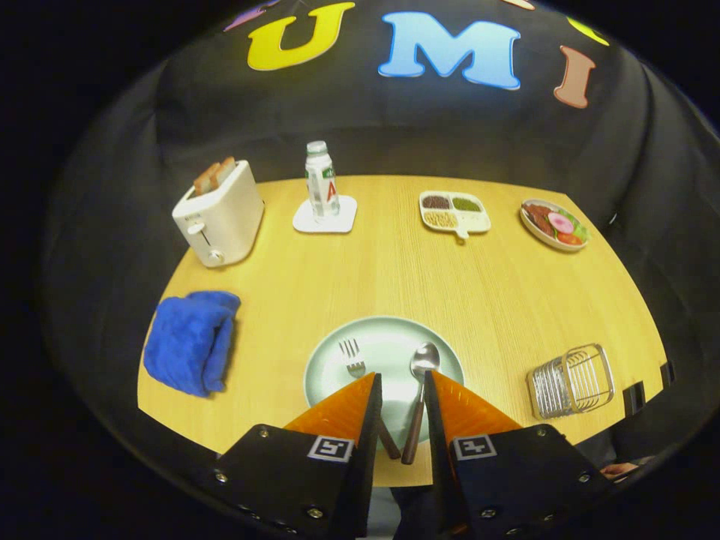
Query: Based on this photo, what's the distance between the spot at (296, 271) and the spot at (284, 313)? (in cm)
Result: Roughly 7.4cm
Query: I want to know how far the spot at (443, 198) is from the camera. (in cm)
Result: Roughly 44.0cm
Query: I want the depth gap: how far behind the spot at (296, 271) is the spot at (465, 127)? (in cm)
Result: Roughly 9.3cm
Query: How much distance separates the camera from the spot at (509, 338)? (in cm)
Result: Roughly 27.3cm
